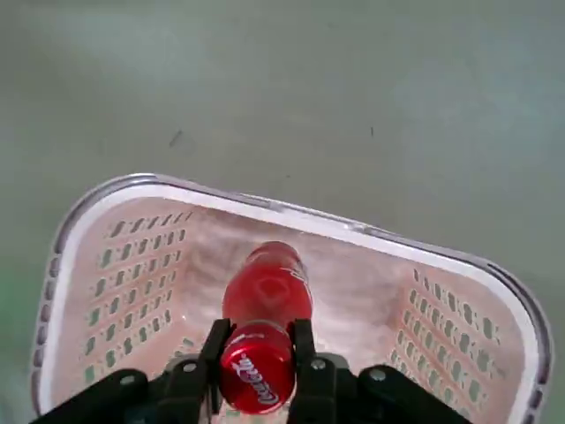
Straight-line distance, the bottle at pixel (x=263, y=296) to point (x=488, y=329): 6 inches.
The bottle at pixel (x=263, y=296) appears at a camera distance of 7 inches.
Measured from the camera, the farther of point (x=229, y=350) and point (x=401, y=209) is point (x=401, y=209).
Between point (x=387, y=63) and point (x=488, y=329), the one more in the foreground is point (x=488, y=329).
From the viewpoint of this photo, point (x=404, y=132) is 13 inches away.
